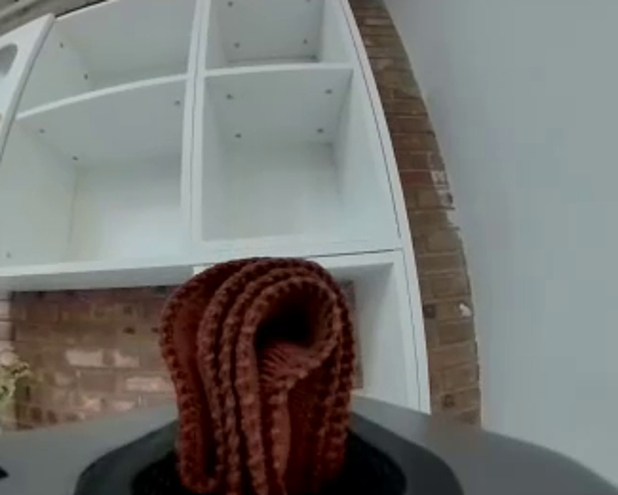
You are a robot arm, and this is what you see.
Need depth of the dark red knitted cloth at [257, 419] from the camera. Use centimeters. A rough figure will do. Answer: About 6 centimeters.
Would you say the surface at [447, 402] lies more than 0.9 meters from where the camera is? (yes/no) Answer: No.
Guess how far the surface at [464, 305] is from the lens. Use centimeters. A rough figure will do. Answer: The depth is 71 centimeters.
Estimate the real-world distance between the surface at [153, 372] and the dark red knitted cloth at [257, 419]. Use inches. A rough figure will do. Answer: Close to 28 inches.
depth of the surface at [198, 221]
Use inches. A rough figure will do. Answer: The surface at [198, 221] sits about 15 inches away.
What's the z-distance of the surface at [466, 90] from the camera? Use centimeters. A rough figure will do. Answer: Roughly 65 centimeters from the viewpoint.
